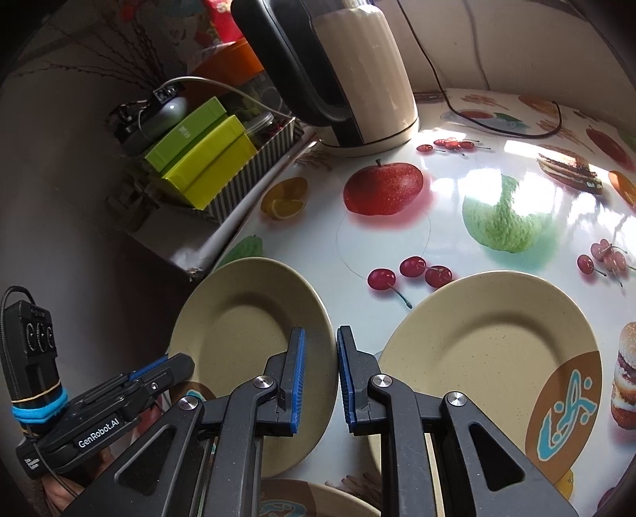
delta depth point (212, 396) vs point (431, 350)? Answer in a sentence.
Point (212, 396) sits 20 mm further back.

Tell me how far into the scene the kettle at (357, 79) sits, measured from the camera. Answer in a sentence.
The kettle at (357, 79) sits about 189 mm away.

How far does point (523, 222) lie from the point of view of this shot? Tell me briefly.
About 141 mm.

Estimate depth: the table at (437, 222). Tell me briefly.
Roughly 178 mm.

point (149, 125) further from lens than point (270, 458)
(Y/N)
Y

Which one's nearer, point (432, 312) or point (318, 117)? Answer in a sentence.
It looks like point (432, 312) is nearer.

